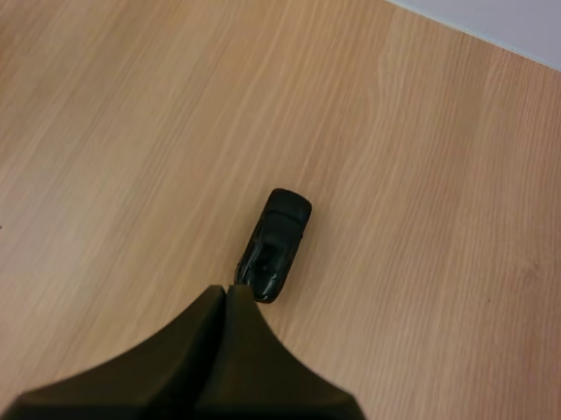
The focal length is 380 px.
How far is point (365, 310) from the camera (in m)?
0.227
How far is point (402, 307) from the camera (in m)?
0.231
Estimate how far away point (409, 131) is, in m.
0.264
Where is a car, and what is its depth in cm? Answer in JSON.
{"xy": [275, 245], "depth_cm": 21.1}
